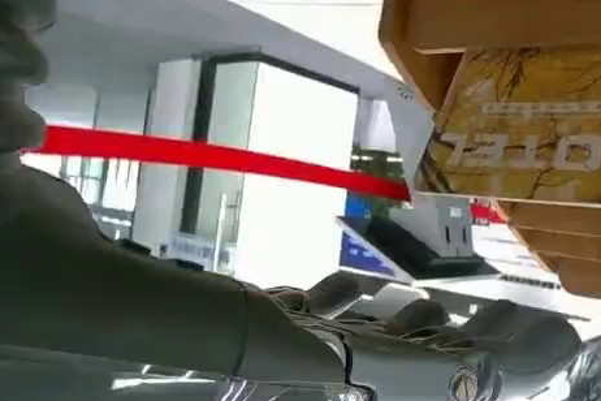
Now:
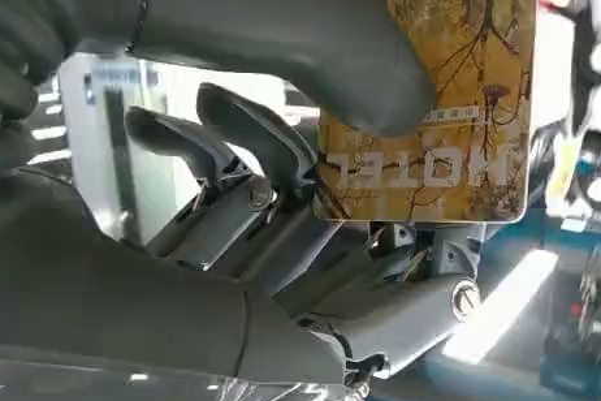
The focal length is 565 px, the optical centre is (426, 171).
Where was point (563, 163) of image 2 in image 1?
out of view
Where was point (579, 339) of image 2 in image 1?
out of view
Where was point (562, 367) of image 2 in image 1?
out of view
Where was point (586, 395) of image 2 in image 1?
out of view
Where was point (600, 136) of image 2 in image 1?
out of view
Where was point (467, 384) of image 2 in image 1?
out of view
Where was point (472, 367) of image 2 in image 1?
out of view
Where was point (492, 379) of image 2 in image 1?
out of view
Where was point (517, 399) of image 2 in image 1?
out of view
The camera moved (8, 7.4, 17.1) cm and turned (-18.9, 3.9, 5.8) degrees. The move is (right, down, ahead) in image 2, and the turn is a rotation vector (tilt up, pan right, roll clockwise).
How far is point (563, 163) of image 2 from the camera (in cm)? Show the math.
Match in image 1: out of view, so can't triangulate
Depth ≈ 208.9 cm
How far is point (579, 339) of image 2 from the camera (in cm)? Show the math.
Match in image 1: out of view, so can't triangulate
Depth ≈ 222.4 cm
